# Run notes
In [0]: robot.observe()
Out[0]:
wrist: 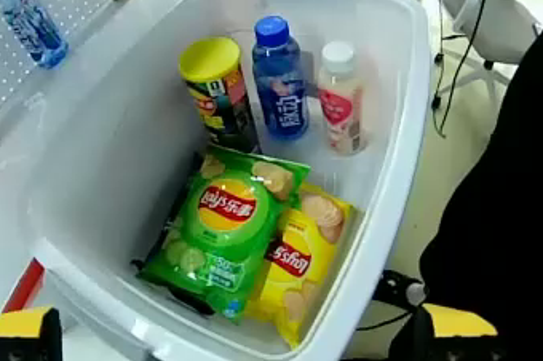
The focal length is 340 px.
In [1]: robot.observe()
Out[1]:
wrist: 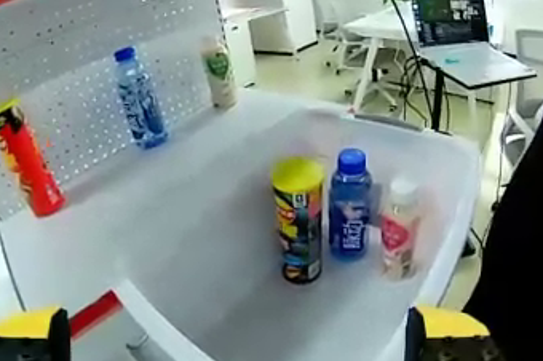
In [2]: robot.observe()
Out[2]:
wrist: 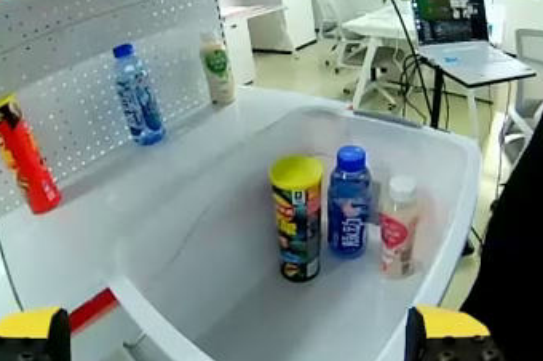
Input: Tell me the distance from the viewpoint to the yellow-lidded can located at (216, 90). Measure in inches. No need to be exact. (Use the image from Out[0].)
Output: 14 inches.
